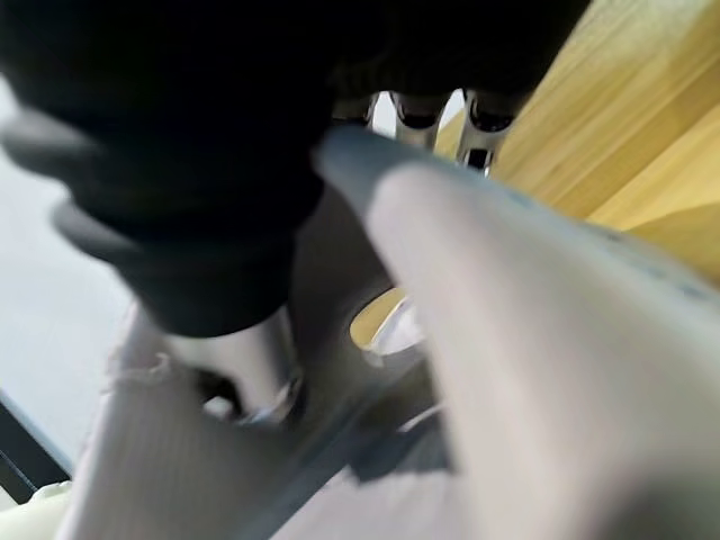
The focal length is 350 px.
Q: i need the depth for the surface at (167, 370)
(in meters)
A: 0.084 m
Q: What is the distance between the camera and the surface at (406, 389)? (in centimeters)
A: 13.6 cm
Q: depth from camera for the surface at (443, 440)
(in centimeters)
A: 12.7 cm
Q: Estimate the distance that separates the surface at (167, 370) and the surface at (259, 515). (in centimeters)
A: 4.4 cm
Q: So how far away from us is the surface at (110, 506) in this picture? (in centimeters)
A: 8.7 cm
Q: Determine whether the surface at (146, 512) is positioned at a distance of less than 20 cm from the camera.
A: yes
